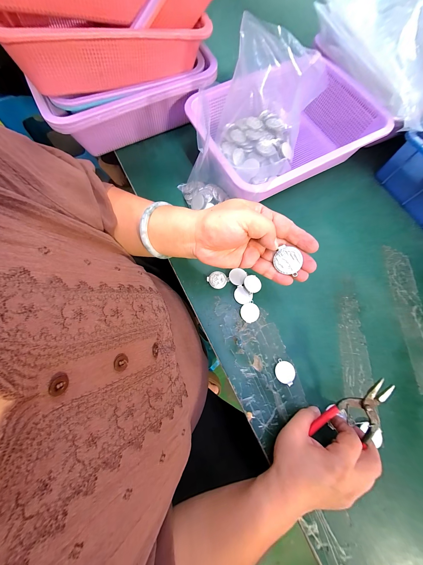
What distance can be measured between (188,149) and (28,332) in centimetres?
41.5

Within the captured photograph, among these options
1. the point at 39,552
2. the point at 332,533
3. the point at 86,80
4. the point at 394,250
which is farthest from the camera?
the point at 394,250

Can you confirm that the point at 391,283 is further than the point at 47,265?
Yes

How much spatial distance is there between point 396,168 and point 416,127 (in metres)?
0.059

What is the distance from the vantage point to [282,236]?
0.212 m

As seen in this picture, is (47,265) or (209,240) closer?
(47,265)

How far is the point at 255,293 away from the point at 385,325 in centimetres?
20.9

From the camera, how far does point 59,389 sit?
5.26 inches

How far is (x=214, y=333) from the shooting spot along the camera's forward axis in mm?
300

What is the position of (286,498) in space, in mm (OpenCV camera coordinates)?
(79, 229, 206)

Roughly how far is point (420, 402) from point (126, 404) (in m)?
0.388

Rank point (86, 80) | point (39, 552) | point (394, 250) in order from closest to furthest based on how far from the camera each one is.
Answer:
point (39, 552)
point (86, 80)
point (394, 250)

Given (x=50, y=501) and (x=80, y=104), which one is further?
(x=80, y=104)

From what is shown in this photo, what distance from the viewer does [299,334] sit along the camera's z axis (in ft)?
0.989

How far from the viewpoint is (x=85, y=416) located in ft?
0.471

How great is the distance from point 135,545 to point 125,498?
0.037 metres

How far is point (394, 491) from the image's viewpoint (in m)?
0.247

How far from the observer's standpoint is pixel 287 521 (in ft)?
0.675

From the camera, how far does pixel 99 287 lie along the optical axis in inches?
6.72

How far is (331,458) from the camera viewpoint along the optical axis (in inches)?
8.03

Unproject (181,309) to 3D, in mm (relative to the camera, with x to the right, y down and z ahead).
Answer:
(-54, 48, 349)

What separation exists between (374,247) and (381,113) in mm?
227

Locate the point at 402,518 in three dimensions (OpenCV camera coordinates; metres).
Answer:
(0.234, 0.289, 0.238)
